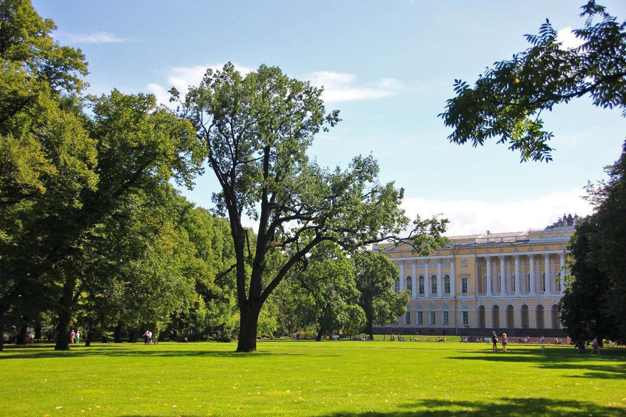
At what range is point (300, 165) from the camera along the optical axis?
1332 inches

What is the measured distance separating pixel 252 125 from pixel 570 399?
982 inches

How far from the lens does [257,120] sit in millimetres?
33844

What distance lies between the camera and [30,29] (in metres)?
27.5

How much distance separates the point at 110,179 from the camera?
29.3m

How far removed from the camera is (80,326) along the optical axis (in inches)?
2148

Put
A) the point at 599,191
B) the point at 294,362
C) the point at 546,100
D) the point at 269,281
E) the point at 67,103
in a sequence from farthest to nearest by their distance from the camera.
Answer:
the point at 269,281 → the point at 599,191 → the point at 67,103 → the point at 294,362 → the point at 546,100

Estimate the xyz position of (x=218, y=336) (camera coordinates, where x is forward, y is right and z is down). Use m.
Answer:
(66.75, -10.48, 14.21)

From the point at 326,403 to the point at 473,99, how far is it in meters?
6.11

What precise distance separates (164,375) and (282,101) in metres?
20.8

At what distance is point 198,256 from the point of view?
2509 inches

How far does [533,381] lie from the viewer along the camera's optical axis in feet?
53.1

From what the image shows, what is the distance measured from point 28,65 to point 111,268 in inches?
427

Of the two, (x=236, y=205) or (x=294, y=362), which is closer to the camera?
(x=294, y=362)

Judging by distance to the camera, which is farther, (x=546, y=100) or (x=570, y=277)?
(x=570, y=277)

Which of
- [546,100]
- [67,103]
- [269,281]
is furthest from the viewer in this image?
[269,281]

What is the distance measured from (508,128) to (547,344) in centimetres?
6434

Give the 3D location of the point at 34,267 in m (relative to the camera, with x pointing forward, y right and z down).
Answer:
(28.89, -13.40, 2.85)

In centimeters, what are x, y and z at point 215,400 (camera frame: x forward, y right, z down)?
(1166, -190, 373)

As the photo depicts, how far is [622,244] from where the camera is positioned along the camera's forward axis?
33250 millimetres

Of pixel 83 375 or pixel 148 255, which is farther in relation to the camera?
pixel 148 255

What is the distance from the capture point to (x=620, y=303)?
3428cm

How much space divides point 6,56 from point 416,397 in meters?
24.1
